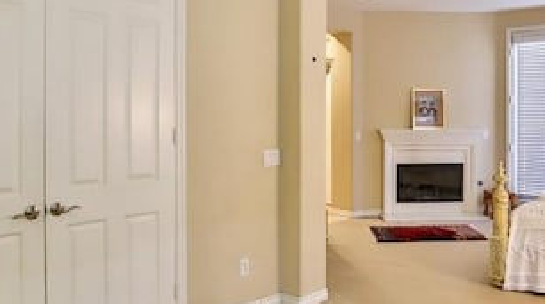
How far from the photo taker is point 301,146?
13.7 ft

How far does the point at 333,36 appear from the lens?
7.88 meters

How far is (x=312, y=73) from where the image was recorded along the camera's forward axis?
13.9 feet

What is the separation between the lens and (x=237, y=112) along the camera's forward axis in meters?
4.01

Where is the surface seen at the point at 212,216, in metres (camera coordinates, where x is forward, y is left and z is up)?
(3.92, 0.38, -0.41)

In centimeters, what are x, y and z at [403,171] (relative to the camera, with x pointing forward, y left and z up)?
(783, -176, -26)

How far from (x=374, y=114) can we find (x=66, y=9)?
5.30 m

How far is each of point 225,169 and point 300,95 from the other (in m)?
0.75

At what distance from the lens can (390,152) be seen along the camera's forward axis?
7.78 meters

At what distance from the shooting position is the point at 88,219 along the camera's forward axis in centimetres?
332

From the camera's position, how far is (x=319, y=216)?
438 cm

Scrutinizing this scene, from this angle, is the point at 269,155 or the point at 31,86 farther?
the point at 269,155

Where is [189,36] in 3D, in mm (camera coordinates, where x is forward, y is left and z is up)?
(3697, 505, 722)

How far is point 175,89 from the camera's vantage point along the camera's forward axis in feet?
11.9

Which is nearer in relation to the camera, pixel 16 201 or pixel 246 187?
pixel 16 201

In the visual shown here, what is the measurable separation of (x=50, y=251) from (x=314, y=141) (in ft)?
6.20

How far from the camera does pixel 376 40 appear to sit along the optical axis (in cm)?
774

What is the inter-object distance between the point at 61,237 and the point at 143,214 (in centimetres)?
48

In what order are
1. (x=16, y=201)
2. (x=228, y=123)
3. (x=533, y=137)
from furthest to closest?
1. (x=533, y=137)
2. (x=228, y=123)
3. (x=16, y=201)

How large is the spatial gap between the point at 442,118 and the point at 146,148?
5.30 meters

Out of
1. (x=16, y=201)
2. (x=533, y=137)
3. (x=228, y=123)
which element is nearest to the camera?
(x=16, y=201)

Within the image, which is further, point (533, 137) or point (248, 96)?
point (533, 137)

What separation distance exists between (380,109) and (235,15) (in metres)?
4.27
